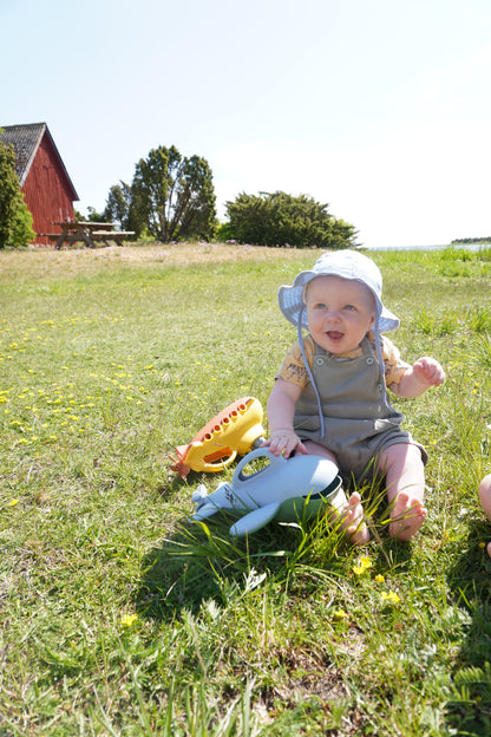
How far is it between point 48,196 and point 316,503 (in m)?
29.9

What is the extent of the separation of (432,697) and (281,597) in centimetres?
50

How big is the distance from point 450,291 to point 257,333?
12.8 ft

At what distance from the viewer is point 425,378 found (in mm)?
2051

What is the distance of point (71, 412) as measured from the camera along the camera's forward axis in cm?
331

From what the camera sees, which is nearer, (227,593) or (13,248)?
(227,593)

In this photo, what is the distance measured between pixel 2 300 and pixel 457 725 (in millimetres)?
9211

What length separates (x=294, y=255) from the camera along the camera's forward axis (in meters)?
16.5

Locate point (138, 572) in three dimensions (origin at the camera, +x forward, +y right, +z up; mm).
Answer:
(1707, -387, -737)

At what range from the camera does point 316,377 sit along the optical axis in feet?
7.18

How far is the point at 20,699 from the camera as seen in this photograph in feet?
4.15

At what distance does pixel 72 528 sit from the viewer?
1996 mm

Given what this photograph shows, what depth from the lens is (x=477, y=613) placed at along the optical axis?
4.49 ft

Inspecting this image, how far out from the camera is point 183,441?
2781 mm

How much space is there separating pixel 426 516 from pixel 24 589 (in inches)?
60.7

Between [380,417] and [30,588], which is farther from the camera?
[380,417]

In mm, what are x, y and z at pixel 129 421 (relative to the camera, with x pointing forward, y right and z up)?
(3125, -771, -348)

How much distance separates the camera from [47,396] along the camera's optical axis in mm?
3643

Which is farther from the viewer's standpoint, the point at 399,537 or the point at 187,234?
the point at 187,234

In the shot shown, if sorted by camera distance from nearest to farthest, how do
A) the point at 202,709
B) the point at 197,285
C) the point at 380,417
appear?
the point at 202,709
the point at 380,417
the point at 197,285

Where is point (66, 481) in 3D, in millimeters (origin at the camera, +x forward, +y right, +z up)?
(2404, -912, -575)

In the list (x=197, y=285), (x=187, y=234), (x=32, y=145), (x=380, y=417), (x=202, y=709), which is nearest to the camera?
(x=202, y=709)

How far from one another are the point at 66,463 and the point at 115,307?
5427mm
